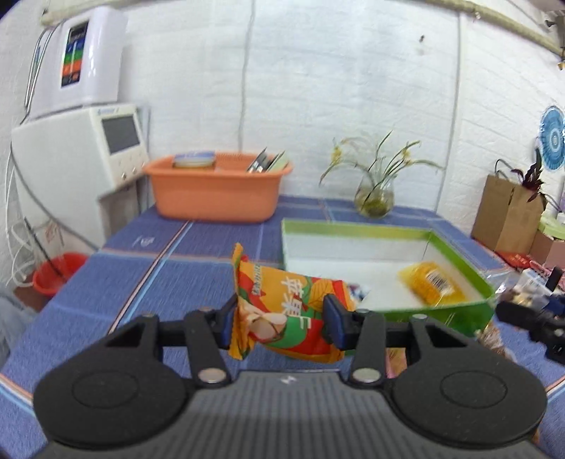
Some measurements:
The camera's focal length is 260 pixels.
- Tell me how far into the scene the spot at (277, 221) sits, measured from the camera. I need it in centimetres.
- Approx. 59.0 cm.
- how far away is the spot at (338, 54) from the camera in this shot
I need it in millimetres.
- Approx. 612 mm.
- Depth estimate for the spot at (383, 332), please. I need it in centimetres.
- Approx. 8.4 cm.
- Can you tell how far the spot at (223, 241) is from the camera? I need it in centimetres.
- Approx. 47.8 cm.
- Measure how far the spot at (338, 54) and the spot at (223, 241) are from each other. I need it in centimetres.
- Approx. 60.1 cm.
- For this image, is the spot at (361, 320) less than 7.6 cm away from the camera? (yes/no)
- No.
